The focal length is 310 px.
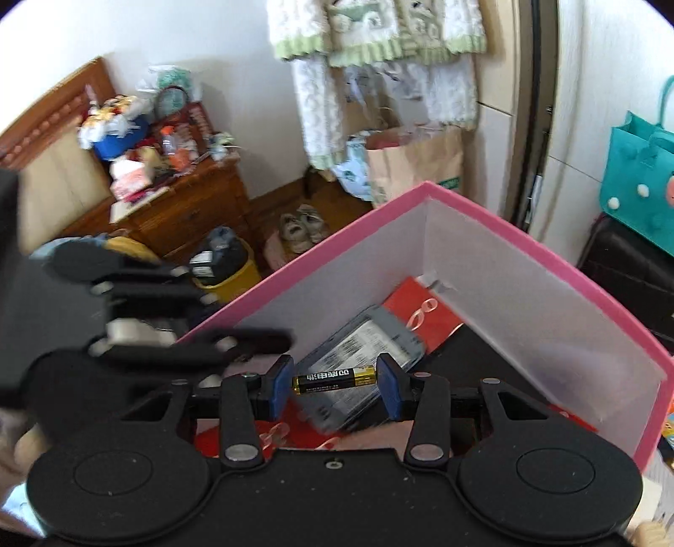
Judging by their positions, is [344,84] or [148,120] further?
[148,120]

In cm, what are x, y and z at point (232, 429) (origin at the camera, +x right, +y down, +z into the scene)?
(-2.3, 3.2, 6.5)

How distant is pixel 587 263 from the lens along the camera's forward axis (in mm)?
523

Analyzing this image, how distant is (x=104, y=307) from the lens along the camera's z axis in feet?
0.40

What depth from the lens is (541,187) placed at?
747mm

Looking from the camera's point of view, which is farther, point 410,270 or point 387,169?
point 387,169

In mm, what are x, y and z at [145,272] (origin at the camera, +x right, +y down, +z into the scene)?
(-104, -11, 151)

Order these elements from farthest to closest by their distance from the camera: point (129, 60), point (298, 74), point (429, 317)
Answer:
point (129, 60) > point (298, 74) > point (429, 317)

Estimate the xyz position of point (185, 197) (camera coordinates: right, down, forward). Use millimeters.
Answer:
(-480, -310, 908)

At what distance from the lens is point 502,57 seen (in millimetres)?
634

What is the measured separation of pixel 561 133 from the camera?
57.5cm

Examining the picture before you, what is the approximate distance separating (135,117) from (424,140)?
957 millimetres

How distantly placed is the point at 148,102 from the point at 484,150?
1.21 metres

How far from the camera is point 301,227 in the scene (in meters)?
1.32

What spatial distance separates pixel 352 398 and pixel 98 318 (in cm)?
16.6

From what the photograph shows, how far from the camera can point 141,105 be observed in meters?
0.78

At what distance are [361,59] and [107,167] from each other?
0.98m

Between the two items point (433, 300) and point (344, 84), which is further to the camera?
point (344, 84)

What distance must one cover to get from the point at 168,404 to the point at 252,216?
42.84 inches

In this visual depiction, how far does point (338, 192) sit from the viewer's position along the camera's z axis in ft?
4.99

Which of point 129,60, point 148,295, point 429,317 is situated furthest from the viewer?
point 129,60

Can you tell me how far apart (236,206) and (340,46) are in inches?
25.23

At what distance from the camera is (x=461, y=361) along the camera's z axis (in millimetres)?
195
